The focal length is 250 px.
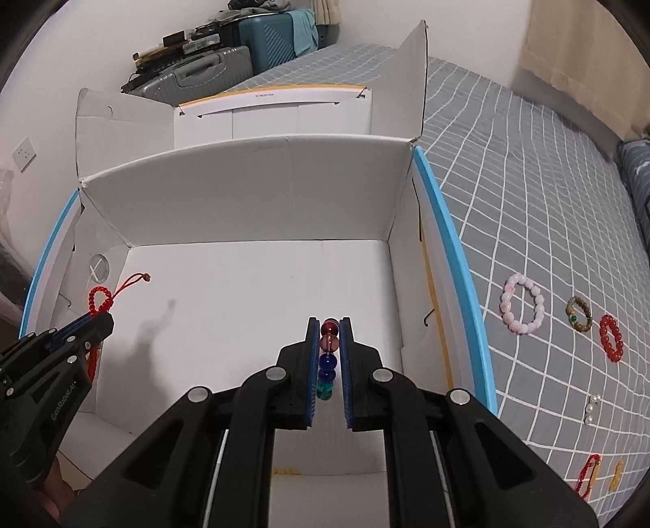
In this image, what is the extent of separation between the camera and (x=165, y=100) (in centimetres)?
49.3

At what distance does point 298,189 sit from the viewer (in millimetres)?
198

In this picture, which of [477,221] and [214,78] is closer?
[477,221]

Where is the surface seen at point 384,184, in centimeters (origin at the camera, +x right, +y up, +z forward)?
(4.3, 6.5, 19.3)

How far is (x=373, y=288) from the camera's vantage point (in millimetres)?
229

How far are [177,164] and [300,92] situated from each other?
10.24 inches

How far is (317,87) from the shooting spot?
1.066ft

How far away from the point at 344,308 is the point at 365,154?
12.9 cm

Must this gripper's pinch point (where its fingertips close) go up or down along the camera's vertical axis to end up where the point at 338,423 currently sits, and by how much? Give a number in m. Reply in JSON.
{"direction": "down", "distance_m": 0.087}

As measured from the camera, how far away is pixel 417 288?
167mm

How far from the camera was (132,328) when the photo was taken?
0.644ft

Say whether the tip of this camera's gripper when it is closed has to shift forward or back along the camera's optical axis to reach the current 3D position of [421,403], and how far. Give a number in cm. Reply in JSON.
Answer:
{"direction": "back", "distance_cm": 6.9}

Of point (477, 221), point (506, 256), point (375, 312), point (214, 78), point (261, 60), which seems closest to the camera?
point (375, 312)

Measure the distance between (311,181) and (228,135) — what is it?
0.858 ft

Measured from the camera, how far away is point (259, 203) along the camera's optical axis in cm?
20.8

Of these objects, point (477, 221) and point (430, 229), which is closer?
point (430, 229)

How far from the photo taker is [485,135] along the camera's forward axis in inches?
18.21

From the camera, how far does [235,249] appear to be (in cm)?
24.9

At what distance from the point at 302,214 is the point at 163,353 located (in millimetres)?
190

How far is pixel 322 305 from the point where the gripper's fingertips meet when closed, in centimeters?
9.0

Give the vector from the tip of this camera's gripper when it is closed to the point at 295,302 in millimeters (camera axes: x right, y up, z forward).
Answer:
(-33, 2, 91)

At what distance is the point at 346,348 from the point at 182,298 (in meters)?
0.201

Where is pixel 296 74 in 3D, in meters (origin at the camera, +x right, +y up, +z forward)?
(-0.114, 0.623, 0.640)

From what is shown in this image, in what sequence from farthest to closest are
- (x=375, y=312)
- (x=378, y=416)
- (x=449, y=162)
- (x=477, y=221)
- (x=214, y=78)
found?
(x=214, y=78) > (x=449, y=162) > (x=477, y=221) > (x=375, y=312) > (x=378, y=416)

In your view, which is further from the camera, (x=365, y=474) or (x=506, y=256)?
(x=506, y=256)

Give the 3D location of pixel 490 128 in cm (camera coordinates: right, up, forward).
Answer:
(42.2, 36.0, 49.2)

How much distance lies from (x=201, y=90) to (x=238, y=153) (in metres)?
0.721
